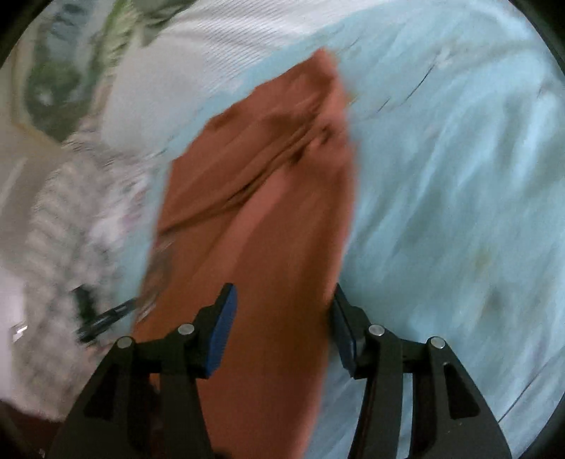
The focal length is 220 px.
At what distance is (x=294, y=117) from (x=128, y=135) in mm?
780

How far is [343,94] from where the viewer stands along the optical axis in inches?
7.18

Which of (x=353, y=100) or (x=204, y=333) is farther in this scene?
(x=353, y=100)

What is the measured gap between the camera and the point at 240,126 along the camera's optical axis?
0.314m

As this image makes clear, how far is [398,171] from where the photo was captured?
12.8cm

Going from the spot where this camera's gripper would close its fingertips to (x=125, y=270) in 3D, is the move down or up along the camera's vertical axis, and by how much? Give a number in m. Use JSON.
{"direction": "down", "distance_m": 0.061}

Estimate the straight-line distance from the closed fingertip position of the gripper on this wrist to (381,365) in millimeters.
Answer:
80

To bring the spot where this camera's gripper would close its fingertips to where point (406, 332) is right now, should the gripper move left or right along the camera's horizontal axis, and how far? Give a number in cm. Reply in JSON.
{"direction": "right", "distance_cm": 6.3}

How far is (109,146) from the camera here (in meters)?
0.682

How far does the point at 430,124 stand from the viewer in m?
0.122

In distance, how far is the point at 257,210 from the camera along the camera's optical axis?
0.195m

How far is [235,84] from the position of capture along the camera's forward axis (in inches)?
15.36

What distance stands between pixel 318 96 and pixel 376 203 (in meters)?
0.157

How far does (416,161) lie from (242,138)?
0.216 metres

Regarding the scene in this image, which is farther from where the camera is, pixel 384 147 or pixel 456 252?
pixel 384 147

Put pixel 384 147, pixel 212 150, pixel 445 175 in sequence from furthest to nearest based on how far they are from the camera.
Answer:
pixel 212 150, pixel 384 147, pixel 445 175

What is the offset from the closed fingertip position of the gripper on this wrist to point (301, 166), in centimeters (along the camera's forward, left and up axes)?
(5.5, -1.7, 9.5)

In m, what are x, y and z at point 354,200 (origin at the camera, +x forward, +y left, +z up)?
(0.136, -0.048, 0.021)

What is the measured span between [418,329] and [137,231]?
0.625 meters

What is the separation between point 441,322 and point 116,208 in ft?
3.116

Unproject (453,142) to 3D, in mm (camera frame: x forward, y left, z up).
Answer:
(108, -123, 65)

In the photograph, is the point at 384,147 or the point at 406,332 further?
the point at 384,147

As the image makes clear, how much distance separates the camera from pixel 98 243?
0.660 m

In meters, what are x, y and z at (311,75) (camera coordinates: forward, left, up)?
(0.226, -0.040, 0.205)

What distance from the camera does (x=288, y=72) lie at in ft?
0.883

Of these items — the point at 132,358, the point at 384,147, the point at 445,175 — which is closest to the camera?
the point at 132,358
